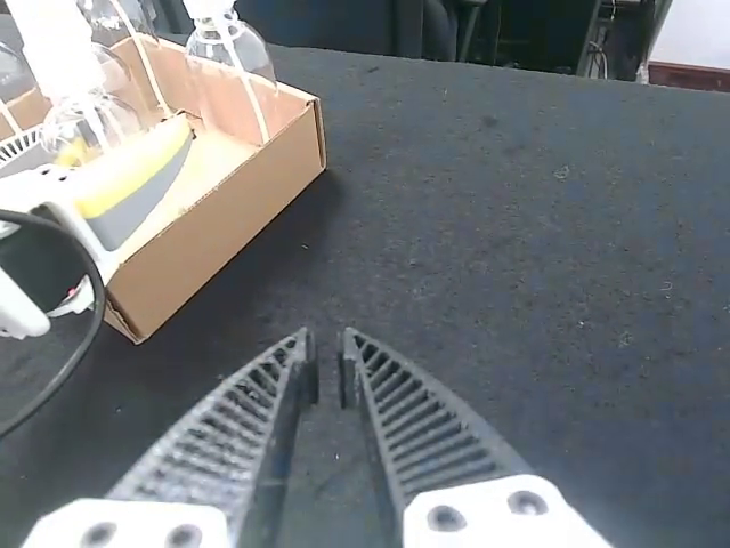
- Estimate the real-world distance between the box at x=228, y=217 and pixel x=643, y=279.
(1) 20.2 cm (2) 36.0 cm
- (1) 20.2 cm
- Of pixel x=406, y=121 and the box at x=228, y=217, which has the smaller depth?
(1) pixel x=406, y=121 (2) the box at x=228, y=217
- (2) the box at x=228, y=217
- Estimate the distance between the camera and pixel x=643, y=279.
(1) 8.3 cm (2) 14.2 cm (3) 24.4 cm
- (3) 24.4 cm
- ok so pixel x=96, y=106 and pixel x=576, y=254, which one is further away from the camera in this shot
(1) pixel x=96, y=106 (2) pixel x=576, y=254
- (2) pixel x=576, y=254
- Say the depth of pixel x=711, y=95.
(1) 12.9 cm (2) 20.3 cm (3) 32.0 cm
- (3) 32.0 cm
- Which has the larger distance to the camera, pixel x=489, y=72 or pixel x=581, y=175?
(1) pixel x=489, y=72 (2) pixel x=581, y=175
- (1) pixel x=489, y=72
